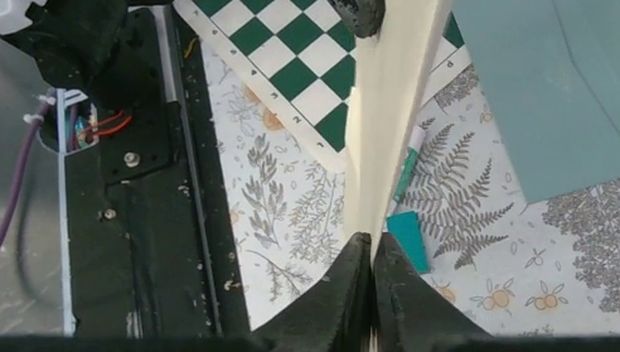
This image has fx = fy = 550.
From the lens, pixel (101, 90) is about 20.5 in away.
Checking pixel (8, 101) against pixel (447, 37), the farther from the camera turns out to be pixel (8, 101).
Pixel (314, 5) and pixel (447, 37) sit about 5.7 in from each other.
